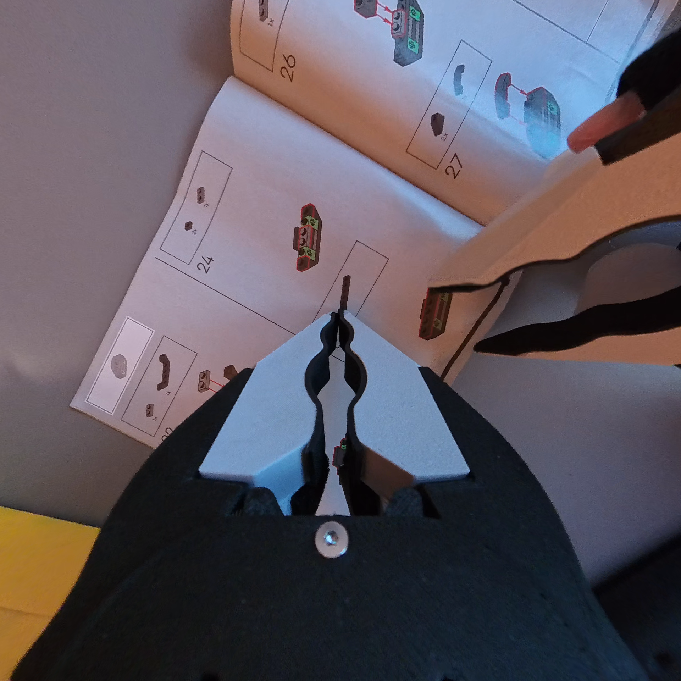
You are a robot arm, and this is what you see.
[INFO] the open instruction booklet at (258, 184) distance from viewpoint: 5.8 in
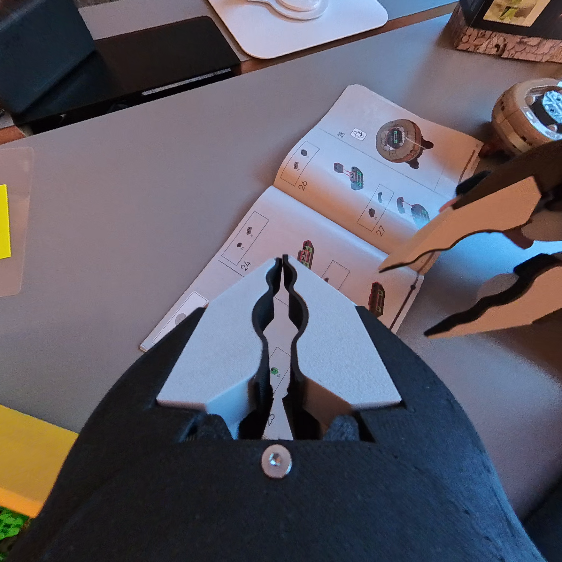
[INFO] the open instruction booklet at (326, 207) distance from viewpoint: 10.1 in
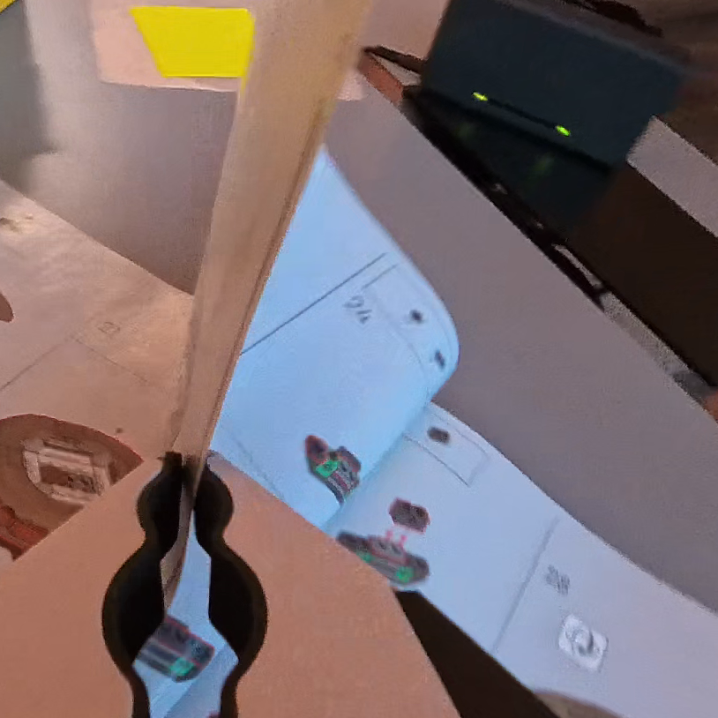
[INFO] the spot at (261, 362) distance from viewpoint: 9.5 in
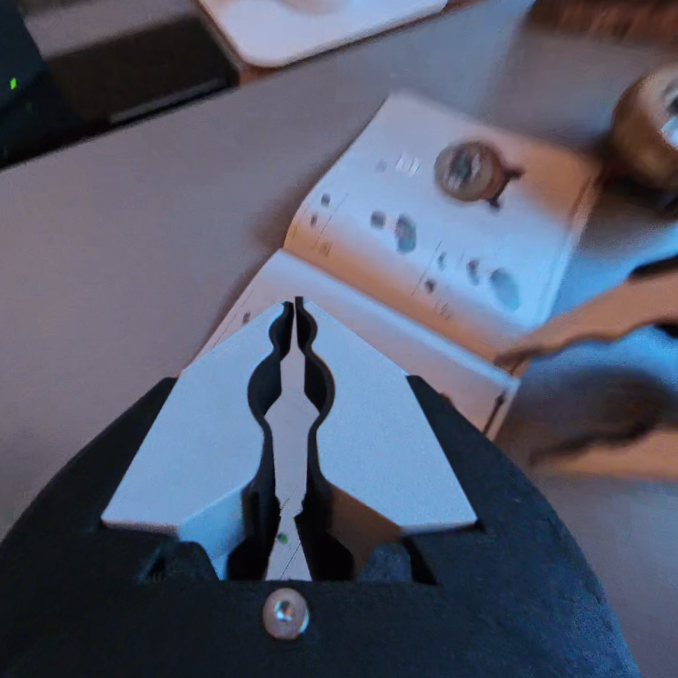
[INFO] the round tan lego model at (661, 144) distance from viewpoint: 11.1 in
